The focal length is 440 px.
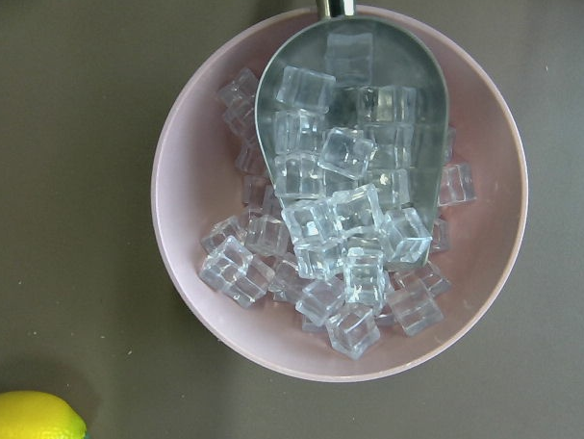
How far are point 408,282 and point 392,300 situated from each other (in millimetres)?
15

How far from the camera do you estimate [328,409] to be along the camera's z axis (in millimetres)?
343

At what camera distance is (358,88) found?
9.52 inches

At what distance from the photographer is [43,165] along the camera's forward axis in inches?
12.98

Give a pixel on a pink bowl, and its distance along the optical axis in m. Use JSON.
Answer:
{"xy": [176, 155], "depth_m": 0.246}

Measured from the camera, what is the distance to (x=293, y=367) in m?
0.247

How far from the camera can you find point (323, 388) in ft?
1.123

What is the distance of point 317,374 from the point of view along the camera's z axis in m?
0.244

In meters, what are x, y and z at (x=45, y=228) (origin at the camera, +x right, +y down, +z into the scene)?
(-0.185, 0.007, 0.333)

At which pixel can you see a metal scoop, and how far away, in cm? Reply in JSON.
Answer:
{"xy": [292, 63], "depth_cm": 23.5}

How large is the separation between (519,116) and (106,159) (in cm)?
30.8

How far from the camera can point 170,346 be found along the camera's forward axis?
13.35 inches

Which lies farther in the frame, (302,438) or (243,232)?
(302,438)

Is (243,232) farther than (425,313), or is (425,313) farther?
(243,232)

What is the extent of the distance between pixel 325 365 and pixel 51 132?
0.258 m

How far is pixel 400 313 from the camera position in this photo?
0.863 feet

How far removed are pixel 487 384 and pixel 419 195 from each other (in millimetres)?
188

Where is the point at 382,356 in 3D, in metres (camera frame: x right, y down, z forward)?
(0.051, 0.078, 0.254)

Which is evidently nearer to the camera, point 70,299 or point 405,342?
point 405,342
